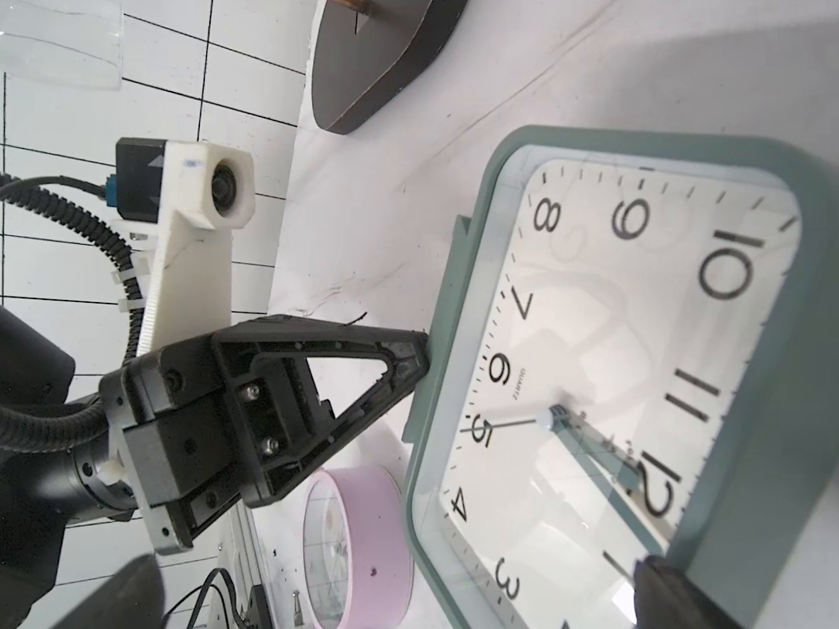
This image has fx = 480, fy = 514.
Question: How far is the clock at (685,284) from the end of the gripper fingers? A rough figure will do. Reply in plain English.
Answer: The clock at (685,284) lies roughly 85 mm from the fingertips.

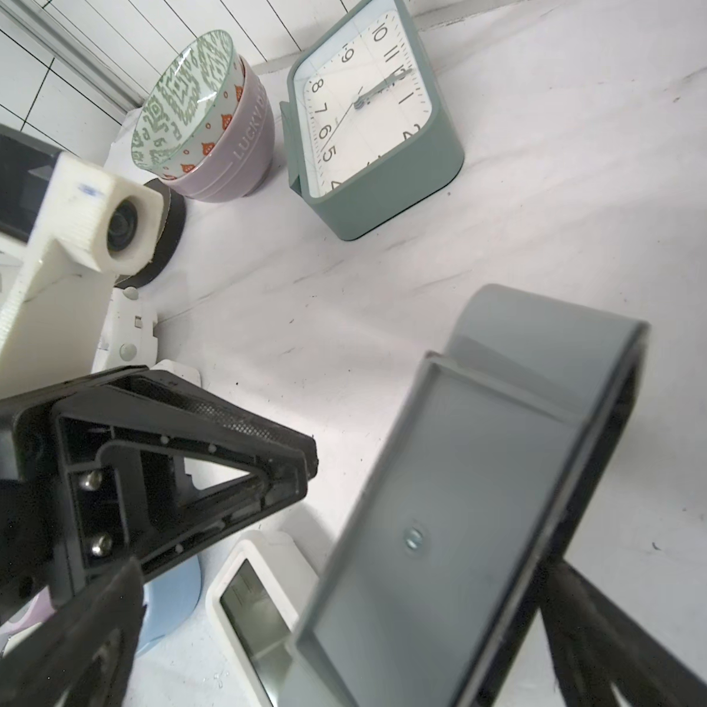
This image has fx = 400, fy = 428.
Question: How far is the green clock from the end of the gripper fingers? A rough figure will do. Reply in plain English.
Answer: The green clock lies roughly 228 mm from the fingertips.

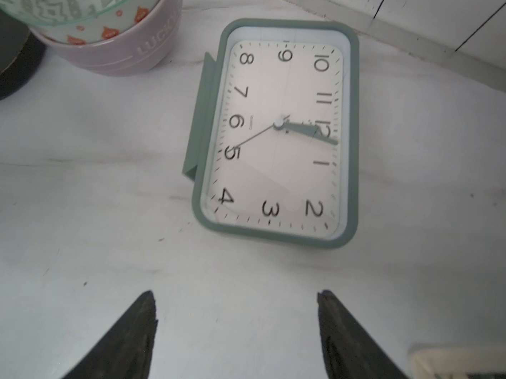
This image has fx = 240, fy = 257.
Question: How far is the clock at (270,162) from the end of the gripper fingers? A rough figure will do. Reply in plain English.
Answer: The clock lies roughly 86 mm from the fingertips.

